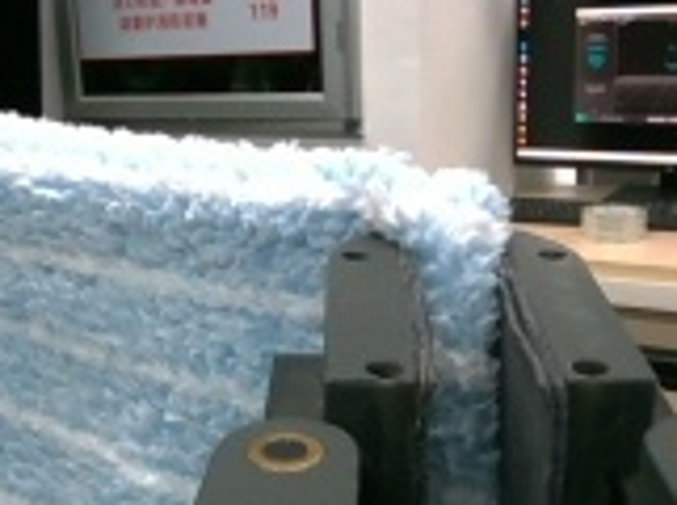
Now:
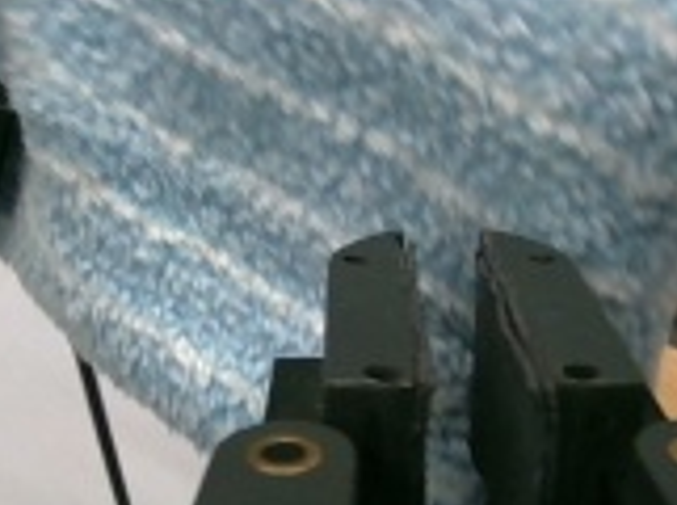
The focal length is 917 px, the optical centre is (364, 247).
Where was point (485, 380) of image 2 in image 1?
on the gripper
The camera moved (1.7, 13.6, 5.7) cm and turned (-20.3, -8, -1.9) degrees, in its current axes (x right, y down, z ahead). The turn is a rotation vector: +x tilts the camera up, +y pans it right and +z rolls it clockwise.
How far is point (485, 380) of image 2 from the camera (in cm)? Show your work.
Match in image 1: it moves with the camera, so can't triangulate
Depth ≈ 9.4 cm
